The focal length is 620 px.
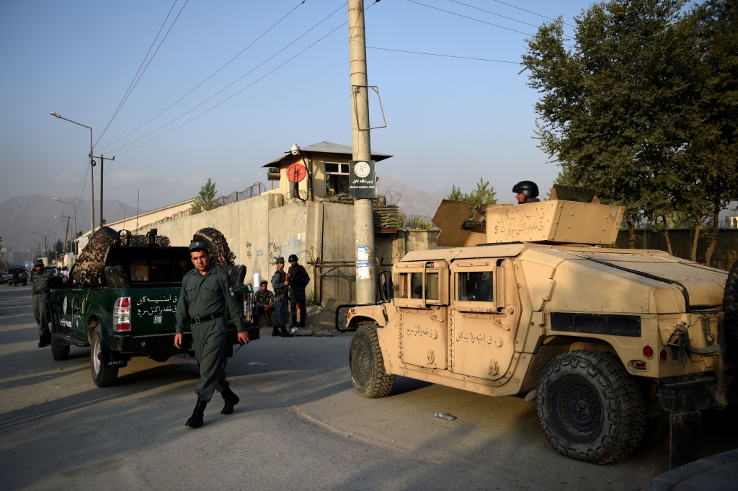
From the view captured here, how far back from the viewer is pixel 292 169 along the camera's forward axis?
2411 cm

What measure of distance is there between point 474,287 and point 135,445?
3.57m

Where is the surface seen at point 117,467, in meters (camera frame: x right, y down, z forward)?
(-2.12, 1.87, 5.22)

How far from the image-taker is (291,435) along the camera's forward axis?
6047 mm

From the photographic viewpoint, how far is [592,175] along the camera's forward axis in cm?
1884

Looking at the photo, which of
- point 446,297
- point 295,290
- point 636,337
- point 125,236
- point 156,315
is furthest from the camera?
point 295,290

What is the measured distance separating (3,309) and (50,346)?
1586 cm

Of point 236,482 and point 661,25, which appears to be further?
point 661,25

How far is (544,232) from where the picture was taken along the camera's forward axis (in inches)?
243

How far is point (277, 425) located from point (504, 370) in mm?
2413

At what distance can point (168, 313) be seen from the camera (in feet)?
27.3

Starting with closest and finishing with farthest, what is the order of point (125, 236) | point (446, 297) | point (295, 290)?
1. point (446, 297)
2. point (125, 236)
3. point (295, 290)

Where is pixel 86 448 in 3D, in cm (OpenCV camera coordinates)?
(-264, 189, 580)

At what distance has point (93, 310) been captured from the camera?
28.8 ft

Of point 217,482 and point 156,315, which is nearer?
point 217,482

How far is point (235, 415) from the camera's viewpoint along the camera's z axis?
270 inches

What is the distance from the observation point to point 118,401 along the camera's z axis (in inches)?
305

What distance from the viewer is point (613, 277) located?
195 inches

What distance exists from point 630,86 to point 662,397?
14.5 m

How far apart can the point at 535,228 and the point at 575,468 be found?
2.35 metres

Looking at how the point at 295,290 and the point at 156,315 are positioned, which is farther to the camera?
the point at 295,290

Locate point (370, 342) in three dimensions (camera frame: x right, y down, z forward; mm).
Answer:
(13, 1177, 7562)

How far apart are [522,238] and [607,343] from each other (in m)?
1.58
